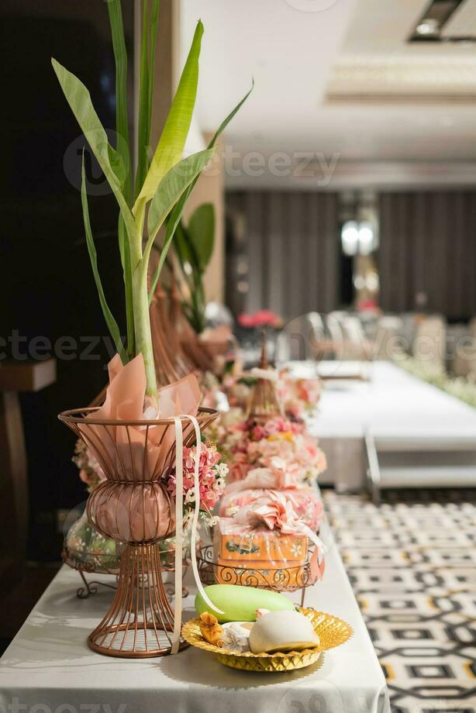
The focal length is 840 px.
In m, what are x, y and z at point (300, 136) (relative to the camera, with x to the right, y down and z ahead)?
(0.68, -2.41, 9.17)

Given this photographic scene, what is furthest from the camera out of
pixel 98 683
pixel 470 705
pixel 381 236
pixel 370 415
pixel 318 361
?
pixel 381 236

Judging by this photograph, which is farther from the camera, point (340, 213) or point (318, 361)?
point (340, 213)

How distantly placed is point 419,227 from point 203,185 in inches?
220

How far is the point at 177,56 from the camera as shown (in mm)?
3156

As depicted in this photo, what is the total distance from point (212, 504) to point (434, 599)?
2120 mm

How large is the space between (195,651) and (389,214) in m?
11.7

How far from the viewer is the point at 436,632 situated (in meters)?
2.89

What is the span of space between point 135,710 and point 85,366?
1518 millimetres

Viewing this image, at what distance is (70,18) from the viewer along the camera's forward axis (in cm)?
246

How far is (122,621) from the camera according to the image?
4.55 feet

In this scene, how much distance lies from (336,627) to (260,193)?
38.0 feet

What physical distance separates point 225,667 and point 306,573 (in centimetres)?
27

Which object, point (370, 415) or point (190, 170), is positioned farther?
point (370, 415)

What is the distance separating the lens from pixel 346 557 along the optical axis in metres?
3.74

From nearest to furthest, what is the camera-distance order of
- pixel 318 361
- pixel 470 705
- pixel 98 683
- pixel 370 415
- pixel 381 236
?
1. pixel 98 683
2. pixel 470 705
3. pixel 370 415
4. pixel 318 361
5. pixel 381 236

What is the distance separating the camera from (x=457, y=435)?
4.92m

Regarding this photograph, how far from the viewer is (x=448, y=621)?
299 centimetres

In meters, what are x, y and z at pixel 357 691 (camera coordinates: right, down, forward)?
(0.17, 0.49, 1.21)

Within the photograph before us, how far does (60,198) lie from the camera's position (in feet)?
8.26

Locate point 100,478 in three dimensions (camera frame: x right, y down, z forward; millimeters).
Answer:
(-281, 249, 1708)

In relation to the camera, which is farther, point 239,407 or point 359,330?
point 359,330

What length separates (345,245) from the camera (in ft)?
41.6
